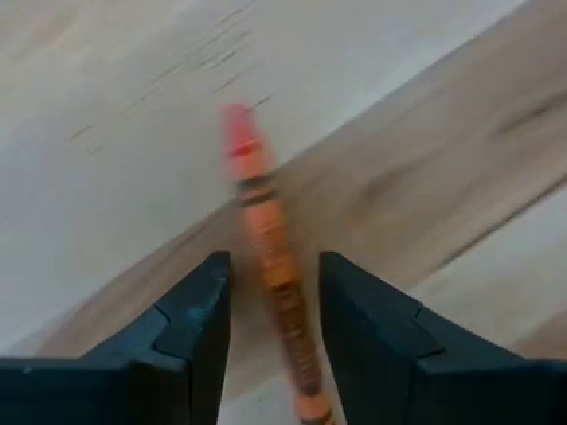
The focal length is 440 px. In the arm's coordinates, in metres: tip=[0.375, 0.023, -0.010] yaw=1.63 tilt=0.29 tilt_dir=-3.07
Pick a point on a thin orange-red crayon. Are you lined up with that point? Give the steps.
Thin orange-red crayon: pixel (266, 229)
Spot straight below the gripper: (279, 274)
Gap right in the image ~ -0.003 m
Gap up in the image ~ 0.012 m
Image right, in the arm's axes = (cos(yaw), sin(yaw)) = (cos(1.63), sin(1.63)) = (-0.059, 0.998)
Image up, in the arm's axes = (-sin(yaw), cos(yaw)) = (-0.998, -0.059)
Move = gap right * image right + gap up * image up = -0.003 * (-0.059, 0.998) + 0.012 * (-0.998, -0.059) = (-0.012, -0.004) m
Target = tip + move = (0.375, 0.023) + (-0.012, -0.004) = (0.363, 0.019) m
Length of the move = sqrt((-0.012)**2 + (-0.004)**2) = 0.013 m
Lined up (within 0.02 m)? 0.013 < 0.02, so yes
